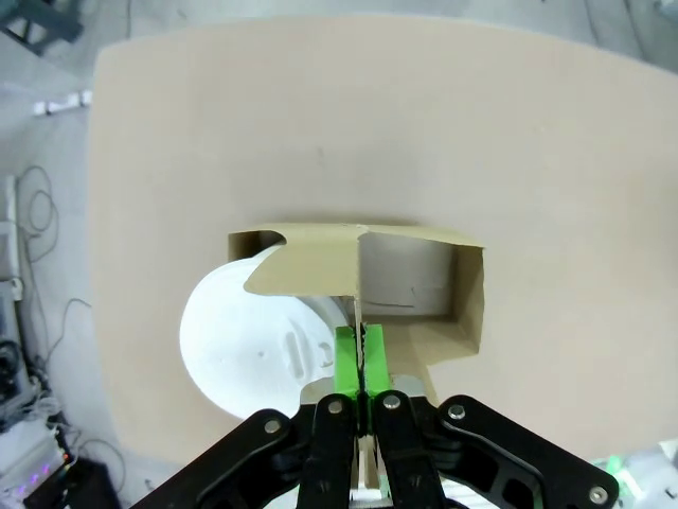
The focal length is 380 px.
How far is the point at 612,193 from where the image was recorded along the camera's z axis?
396 mm

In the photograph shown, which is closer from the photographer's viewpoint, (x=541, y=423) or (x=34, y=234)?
(x=541, y=423)

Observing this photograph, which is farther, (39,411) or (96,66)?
(39,411)

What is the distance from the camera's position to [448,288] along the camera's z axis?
1.402ft

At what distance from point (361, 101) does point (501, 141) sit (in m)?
0.17

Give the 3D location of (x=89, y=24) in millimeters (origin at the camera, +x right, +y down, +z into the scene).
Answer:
(-1165, -1099, 1277)

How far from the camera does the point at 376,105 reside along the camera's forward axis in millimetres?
406

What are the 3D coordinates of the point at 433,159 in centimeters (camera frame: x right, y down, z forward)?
(10.6, -11.2, 41.0)

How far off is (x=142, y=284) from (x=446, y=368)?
39.6cm

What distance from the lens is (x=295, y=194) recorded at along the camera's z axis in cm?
42.6

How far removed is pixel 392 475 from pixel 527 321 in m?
0.41

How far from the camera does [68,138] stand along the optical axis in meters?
1.34

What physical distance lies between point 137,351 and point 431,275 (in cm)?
39.6

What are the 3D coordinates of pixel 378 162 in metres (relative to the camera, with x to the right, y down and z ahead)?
(0.044, -0.108, 0.415)

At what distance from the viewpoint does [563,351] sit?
42.6 centimetres

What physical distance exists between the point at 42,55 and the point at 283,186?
1.91 m

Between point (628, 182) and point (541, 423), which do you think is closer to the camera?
point (628, 182)

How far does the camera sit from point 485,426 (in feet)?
0.31

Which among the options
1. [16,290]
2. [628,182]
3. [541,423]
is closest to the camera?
[628,182]

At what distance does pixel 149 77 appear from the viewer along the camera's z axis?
418 mm

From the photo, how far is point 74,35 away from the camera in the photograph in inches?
49.93

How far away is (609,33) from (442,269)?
1.55 meters

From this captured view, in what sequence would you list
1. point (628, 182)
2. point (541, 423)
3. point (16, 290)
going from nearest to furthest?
point (628, 182)
point (541, 423)
point (16, 290)
